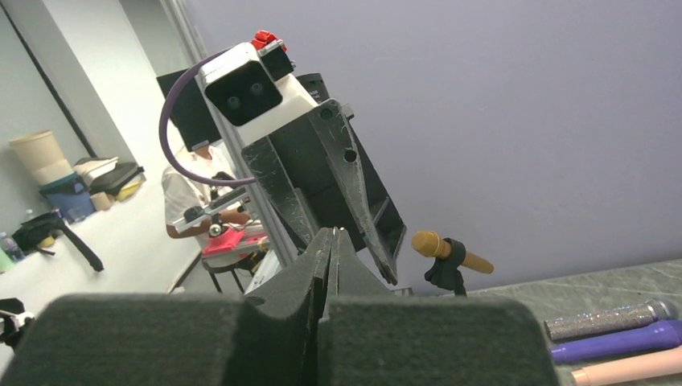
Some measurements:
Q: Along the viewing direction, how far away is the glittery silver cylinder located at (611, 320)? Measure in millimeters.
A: ~673 mm.
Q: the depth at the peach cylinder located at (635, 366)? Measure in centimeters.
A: ~59.2 cm.
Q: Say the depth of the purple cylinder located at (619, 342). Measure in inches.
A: ~24.9 in.
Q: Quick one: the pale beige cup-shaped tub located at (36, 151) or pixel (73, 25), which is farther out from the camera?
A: Pixel (73, 25).
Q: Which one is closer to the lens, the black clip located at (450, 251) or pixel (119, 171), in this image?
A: The black clip located at (450, 251).
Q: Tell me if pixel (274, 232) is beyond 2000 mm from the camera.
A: No.
